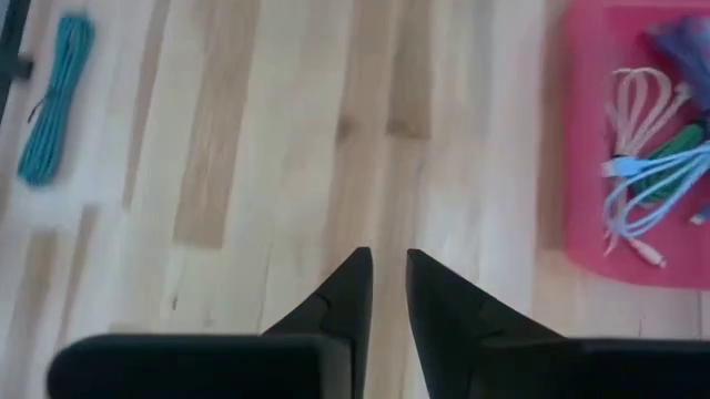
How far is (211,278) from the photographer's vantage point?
0.31 meters

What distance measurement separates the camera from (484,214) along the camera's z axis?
30.4 centimetres

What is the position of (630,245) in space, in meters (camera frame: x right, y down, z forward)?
(0.222, 0.035, 0.291)

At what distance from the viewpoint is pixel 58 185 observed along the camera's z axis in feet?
1.08

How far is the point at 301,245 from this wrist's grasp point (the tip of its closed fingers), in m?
0.21

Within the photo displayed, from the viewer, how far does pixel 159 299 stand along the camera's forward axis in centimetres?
31.0

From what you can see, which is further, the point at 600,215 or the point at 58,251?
the point at 58,251

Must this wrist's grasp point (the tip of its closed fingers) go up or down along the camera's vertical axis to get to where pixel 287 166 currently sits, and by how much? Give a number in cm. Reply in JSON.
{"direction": "up", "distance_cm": 5.0}

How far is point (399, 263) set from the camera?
30.3cm

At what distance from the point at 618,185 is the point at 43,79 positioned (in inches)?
20.28

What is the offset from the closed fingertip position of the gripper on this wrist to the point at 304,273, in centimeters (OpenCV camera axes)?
(-5.5, 4.1, 19.7)

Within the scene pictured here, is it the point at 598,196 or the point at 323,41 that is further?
the point at 323,41

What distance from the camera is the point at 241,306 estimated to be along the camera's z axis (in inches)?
12.02

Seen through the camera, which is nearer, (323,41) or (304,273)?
(304,273)

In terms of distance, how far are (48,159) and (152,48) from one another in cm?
13.8

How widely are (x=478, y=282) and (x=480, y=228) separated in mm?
44

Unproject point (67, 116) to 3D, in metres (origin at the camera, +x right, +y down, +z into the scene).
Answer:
(-0.272, -0.081, 0.337)

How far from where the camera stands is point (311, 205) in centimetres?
31.4

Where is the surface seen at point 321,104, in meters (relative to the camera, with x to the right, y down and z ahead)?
(-0.032, -0.088, 0.326)

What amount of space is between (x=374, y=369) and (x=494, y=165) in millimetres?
197

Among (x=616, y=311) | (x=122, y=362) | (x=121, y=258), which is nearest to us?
(x=122, y=362)

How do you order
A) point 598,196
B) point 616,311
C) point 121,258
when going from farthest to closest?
point 121,258 → point 616,311 → point 598,196

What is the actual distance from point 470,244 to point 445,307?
0.799 ft

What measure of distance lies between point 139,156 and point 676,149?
45.7 centimetres

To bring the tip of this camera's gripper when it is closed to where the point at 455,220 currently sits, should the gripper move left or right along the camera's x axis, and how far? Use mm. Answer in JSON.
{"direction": "right", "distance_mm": 73}

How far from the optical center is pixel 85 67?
34.3cm

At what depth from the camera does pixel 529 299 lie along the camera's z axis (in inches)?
11.52
